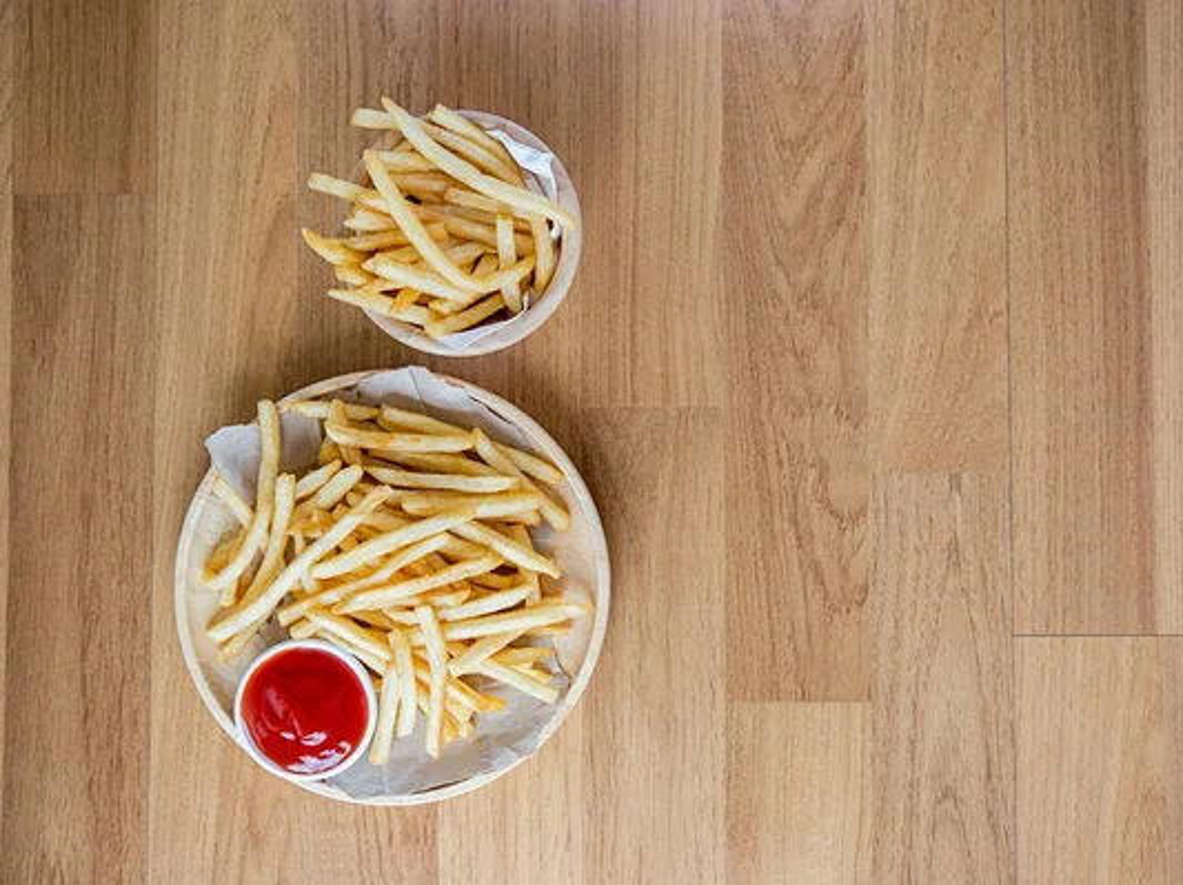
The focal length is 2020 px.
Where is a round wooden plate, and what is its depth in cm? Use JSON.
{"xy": [571, 644], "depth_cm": 96.4}
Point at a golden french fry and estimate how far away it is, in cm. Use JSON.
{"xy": [473, 174], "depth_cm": 91.0}
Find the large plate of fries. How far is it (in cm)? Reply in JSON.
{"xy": [402, 568], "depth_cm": 92.7}
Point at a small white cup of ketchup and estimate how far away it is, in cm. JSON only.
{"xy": [305, 710], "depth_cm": 93.2}
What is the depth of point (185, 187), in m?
1.033
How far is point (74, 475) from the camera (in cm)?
103.5
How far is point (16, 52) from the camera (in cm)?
104.1
